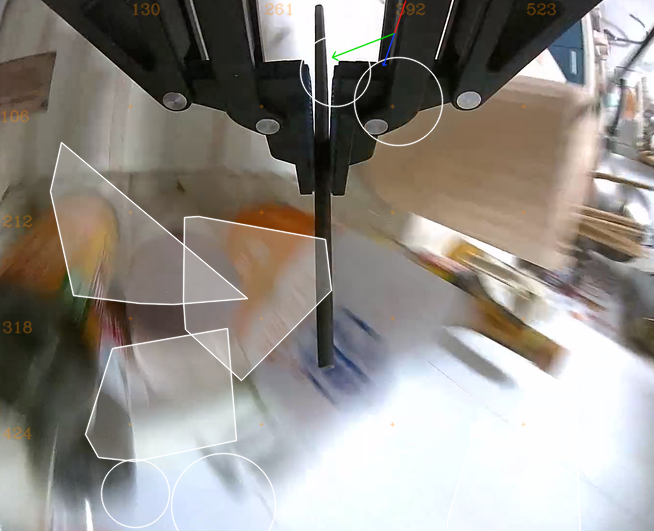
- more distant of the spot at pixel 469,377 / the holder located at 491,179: the spot at pixel 469,377
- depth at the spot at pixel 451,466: 0.139 meters
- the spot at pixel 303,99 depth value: 0.070 meters
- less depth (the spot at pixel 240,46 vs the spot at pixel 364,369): the spot at pixel 240,46
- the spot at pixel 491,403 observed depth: 0.191 meters
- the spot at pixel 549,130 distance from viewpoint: 0.134 meters
